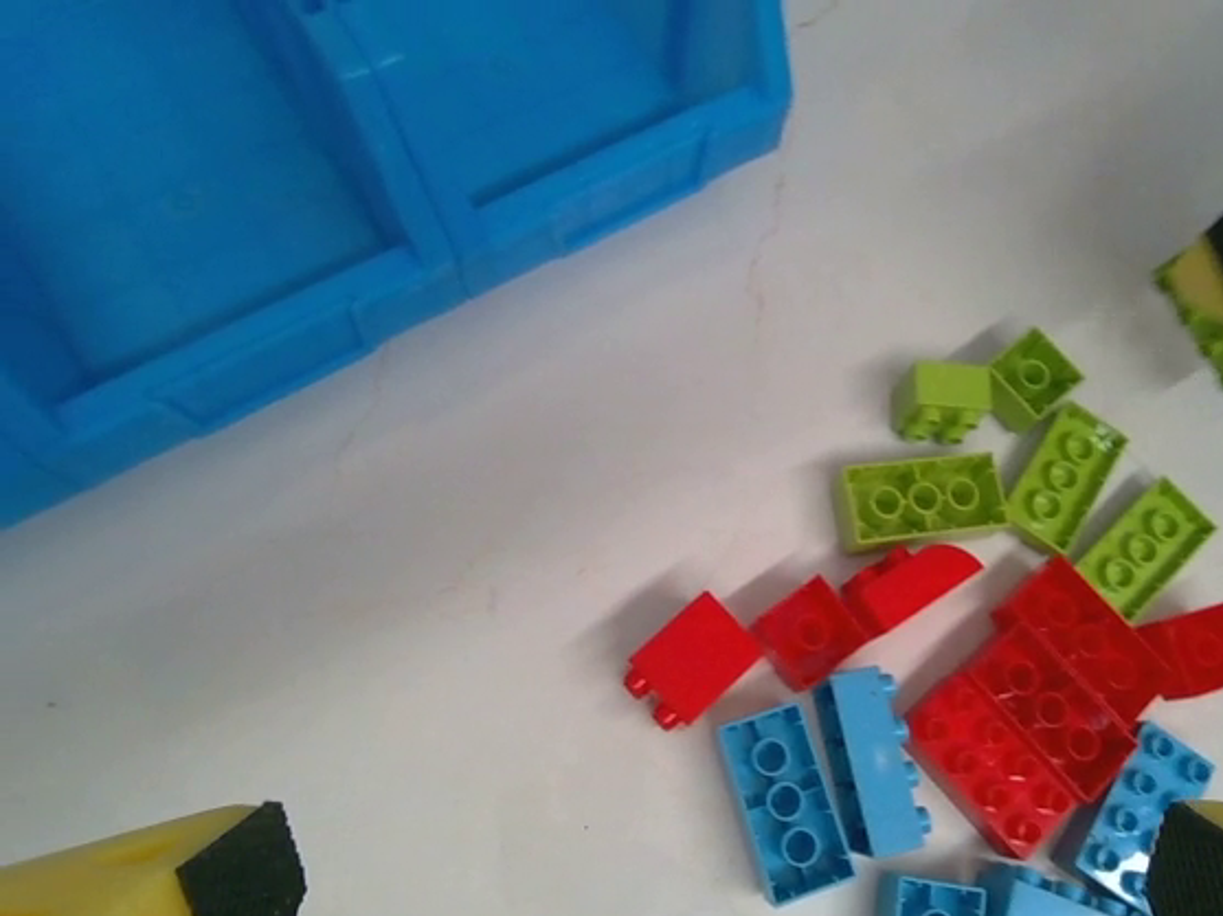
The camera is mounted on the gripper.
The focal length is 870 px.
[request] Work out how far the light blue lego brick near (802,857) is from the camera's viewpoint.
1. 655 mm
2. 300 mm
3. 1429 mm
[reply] 2
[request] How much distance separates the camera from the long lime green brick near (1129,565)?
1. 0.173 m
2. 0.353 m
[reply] 2
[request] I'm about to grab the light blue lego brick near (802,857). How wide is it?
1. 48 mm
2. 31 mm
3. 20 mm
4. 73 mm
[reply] 2
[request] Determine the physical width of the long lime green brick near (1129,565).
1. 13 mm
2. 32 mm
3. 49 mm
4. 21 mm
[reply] 2
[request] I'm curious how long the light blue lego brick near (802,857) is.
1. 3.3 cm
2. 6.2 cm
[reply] 2
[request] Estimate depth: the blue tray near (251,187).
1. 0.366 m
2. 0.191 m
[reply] 1
